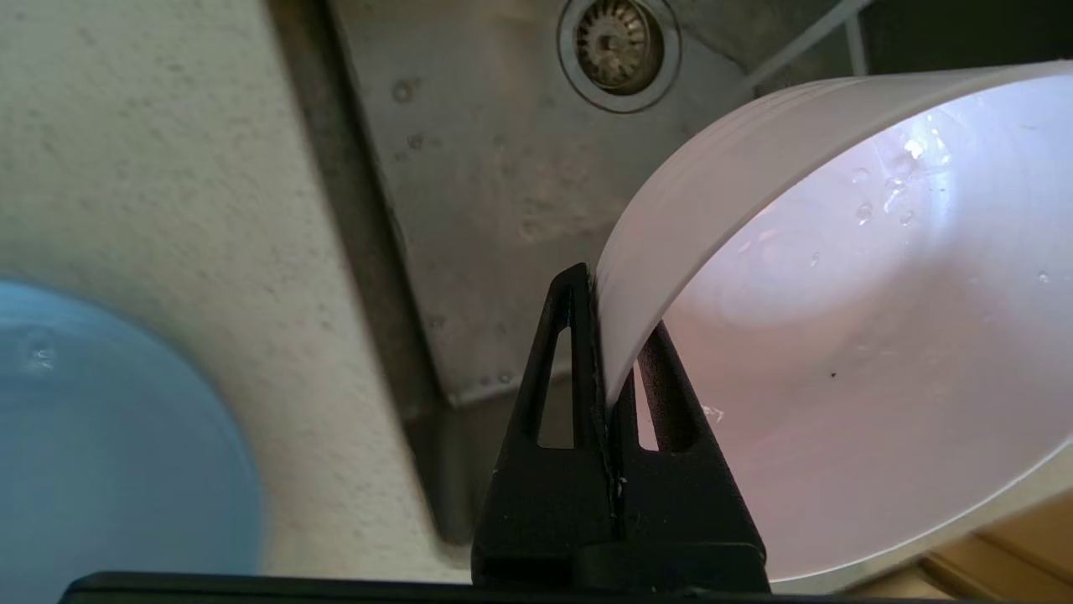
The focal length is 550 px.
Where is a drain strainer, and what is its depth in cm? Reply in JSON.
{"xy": [620, 44], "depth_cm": 48.4}
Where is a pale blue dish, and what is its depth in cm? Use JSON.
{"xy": [132, 487], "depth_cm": 22.3}
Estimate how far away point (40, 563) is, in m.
0.21
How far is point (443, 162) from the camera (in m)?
0.46
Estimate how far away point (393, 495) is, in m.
0.26
